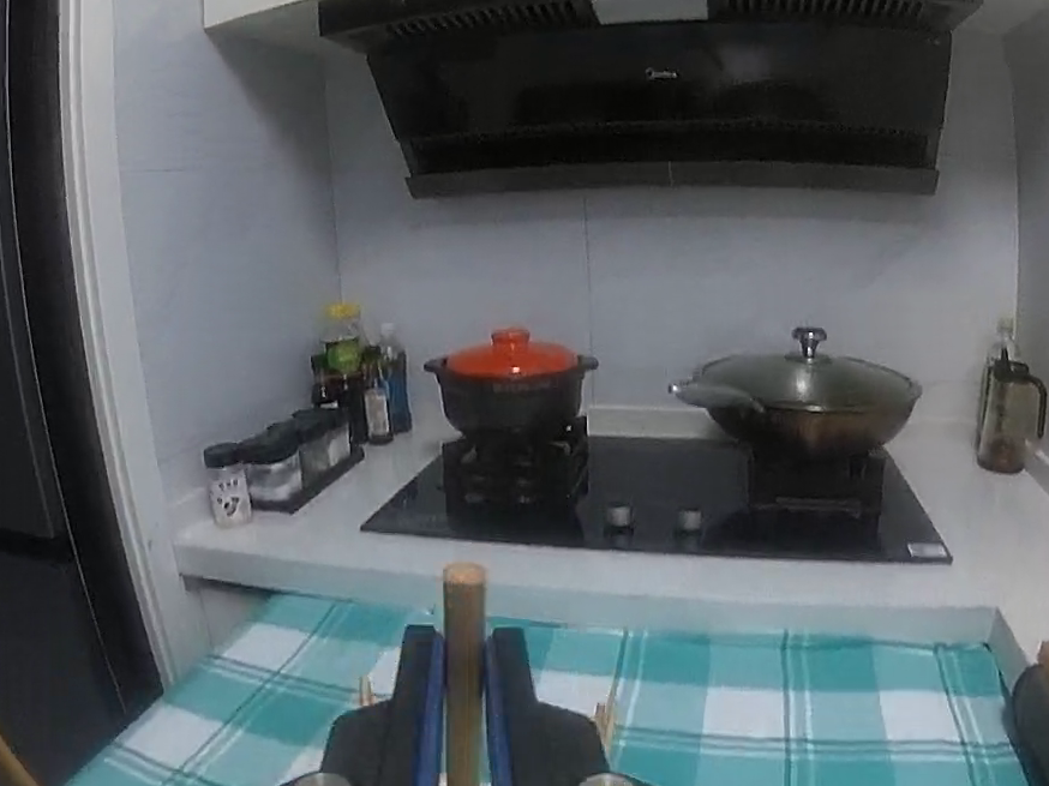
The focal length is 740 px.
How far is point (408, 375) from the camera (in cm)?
138.4
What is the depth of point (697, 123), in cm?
96.6
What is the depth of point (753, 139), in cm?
97.6
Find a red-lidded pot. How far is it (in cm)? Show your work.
Location: (515, 382)
Edge pixels: (439, 382), (584, 378)
Size in the image = √((584 − 439)² + (382 − 378)²) = 145 px
Real size ≈ 20.1 cm
Depth = focal length × real size / size in the image = 740 × 20.1 / 145 = 102.6 cm
